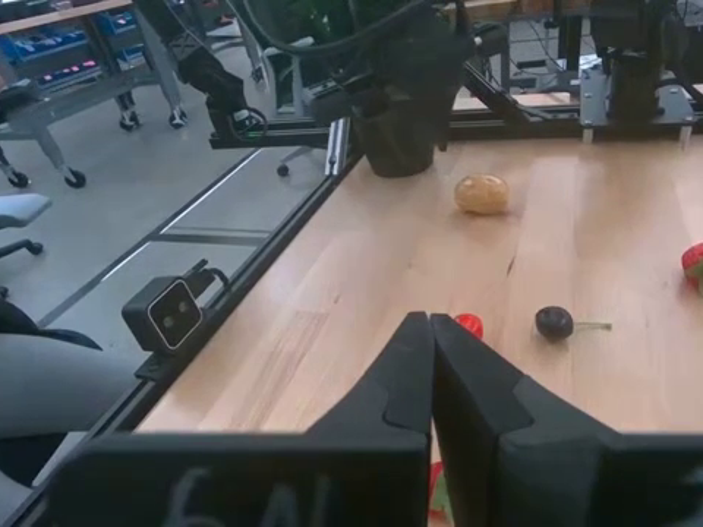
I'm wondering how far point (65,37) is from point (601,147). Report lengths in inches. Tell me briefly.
209.1 in or so.
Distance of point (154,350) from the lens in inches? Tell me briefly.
15.0 in or so.
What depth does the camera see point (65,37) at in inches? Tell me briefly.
Roughly 178.3 in from the viewpoint.
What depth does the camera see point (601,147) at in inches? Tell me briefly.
Roughly 22.3 in.
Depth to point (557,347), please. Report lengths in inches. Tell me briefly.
12.5 in, roughly.
